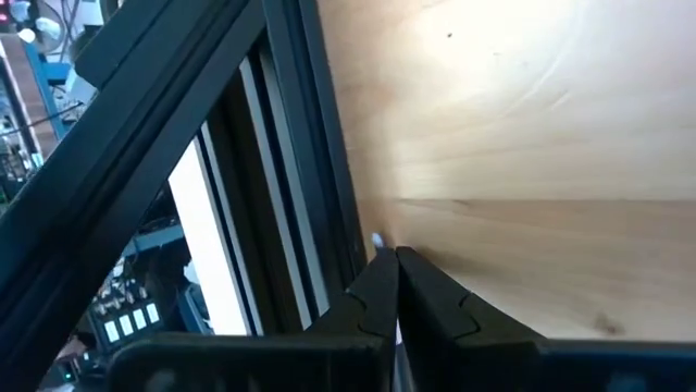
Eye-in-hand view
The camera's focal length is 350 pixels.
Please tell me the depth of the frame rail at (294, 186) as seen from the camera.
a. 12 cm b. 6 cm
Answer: a. 12 cm
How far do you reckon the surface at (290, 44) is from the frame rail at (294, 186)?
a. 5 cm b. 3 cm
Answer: a. 5 cm
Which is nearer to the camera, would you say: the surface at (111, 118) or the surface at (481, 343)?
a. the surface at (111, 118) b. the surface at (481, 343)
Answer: b. the surface at (481, 343)
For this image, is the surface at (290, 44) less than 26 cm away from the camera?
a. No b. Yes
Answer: b. Yes
